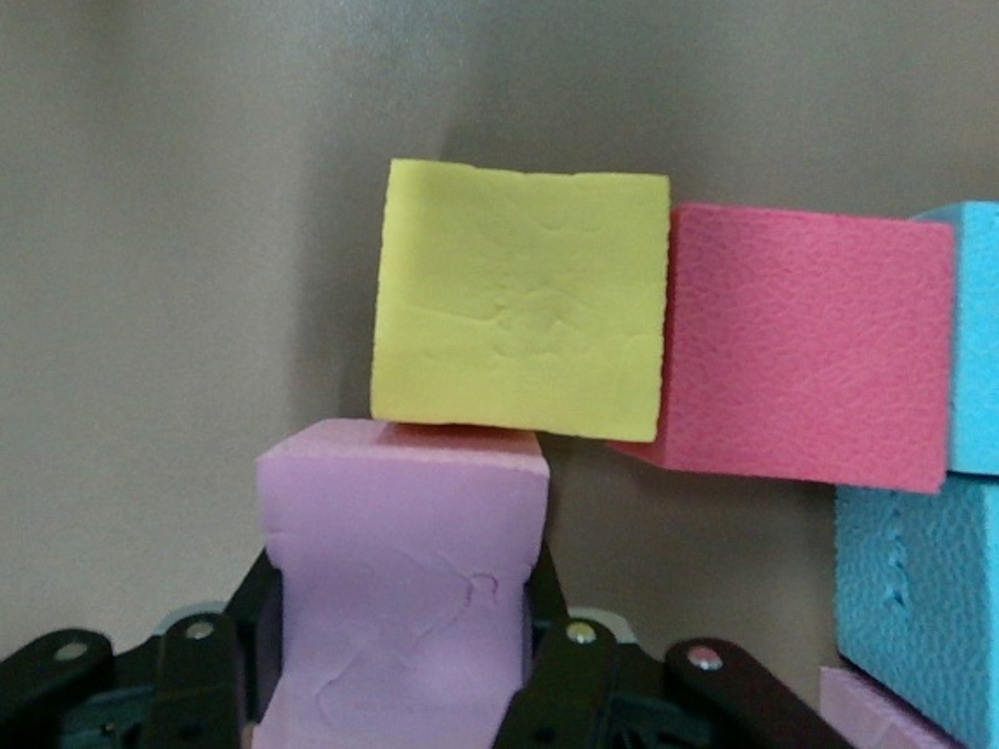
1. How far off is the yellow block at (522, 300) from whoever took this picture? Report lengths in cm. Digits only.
14.9
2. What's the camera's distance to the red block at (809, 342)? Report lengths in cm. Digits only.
14.6
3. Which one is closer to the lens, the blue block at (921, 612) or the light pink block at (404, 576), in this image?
light pink block
